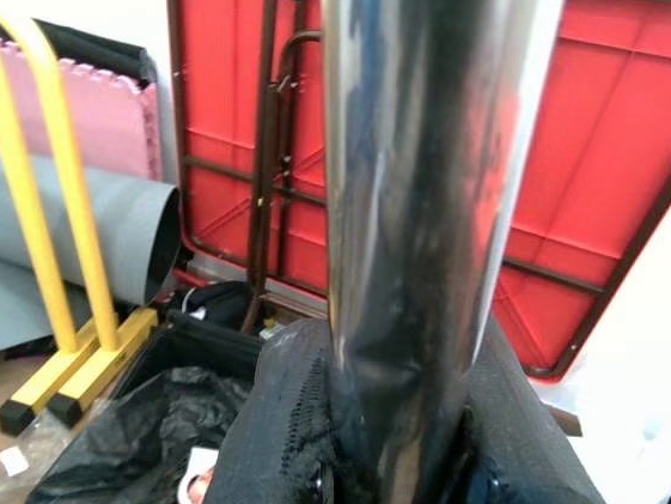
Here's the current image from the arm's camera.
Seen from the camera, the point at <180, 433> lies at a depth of 0.792 metres.
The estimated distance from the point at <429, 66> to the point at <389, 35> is 0.007 metres.
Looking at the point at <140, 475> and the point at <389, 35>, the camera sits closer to the point at <389, 35>.
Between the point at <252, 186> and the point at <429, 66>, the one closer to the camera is the point at <429, 66>.
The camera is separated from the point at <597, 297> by 0.834 metres.
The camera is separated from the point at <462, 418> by 0.082 metres.
